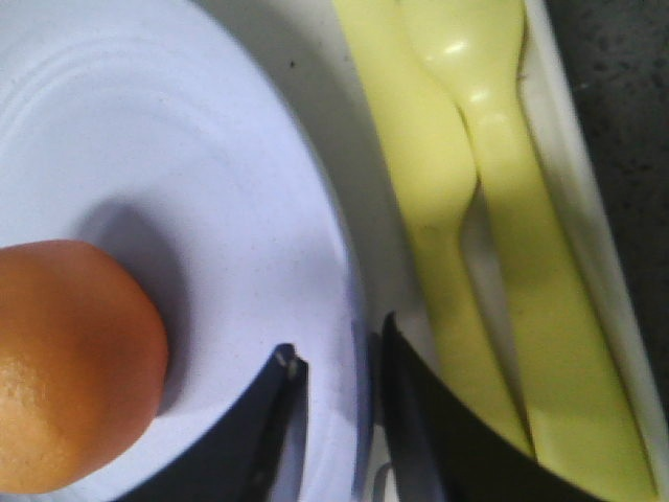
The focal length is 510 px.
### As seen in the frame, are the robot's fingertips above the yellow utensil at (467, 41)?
No

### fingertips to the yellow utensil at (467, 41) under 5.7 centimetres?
No

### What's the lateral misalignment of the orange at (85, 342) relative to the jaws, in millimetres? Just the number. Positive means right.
-66

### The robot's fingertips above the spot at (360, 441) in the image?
Yes

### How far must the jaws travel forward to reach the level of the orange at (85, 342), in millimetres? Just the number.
16

